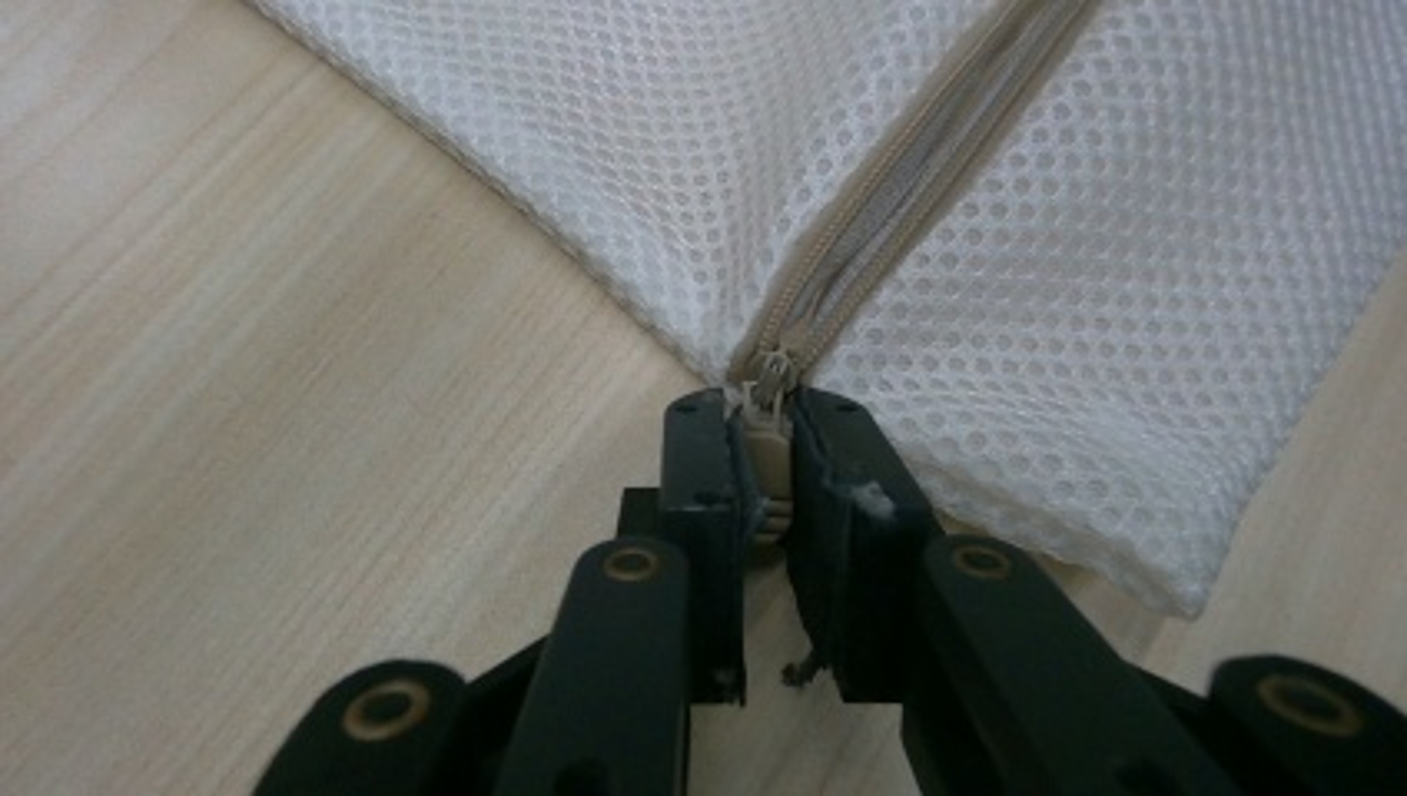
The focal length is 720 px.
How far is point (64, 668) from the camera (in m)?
0.113
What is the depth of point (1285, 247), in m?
0.120
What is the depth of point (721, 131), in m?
0.123
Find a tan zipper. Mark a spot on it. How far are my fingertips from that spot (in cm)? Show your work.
Where the fingertips would meet: at (769, 439), depth: about 11.2 cm
Tan zipper: at (907, 184), depth: about 10.1 cm
Ahead = object depth - fingertip depth = 10.1 - 11.2 = -1.1 cm
Right of the fingertips: about 1.9 cm
Down from the fingertips: about -3.7 cm
Total distance = sqrt(ahead^2 + right^2 + down^2) = sqrt((-1.1)^2 + 1.9^2 + (-3.7)^2) = 4.3 cm
